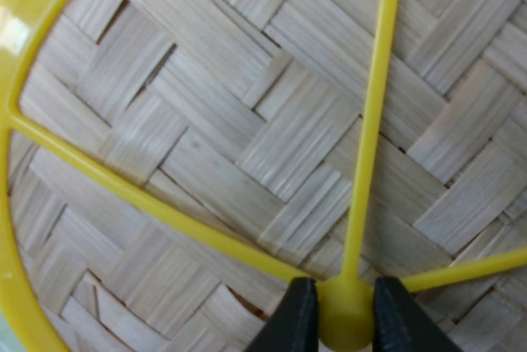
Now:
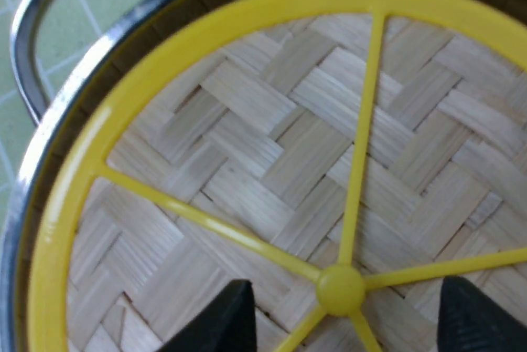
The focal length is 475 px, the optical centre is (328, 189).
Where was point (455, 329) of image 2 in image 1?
on the gripper
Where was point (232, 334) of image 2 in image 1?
on the gripper
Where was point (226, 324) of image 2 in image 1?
on the gripper
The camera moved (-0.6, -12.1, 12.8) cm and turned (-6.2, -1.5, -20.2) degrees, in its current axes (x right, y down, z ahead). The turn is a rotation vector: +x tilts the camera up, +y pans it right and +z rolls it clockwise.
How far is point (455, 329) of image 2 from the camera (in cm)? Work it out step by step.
In image 1: it moves with the camera, so can't triangulate
Depth by eye ~ 10.3 cm
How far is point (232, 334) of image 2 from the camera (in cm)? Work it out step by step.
In image 1: it moves with the camera, so can't triangulate
Depth by eye ~ 9.7 cm
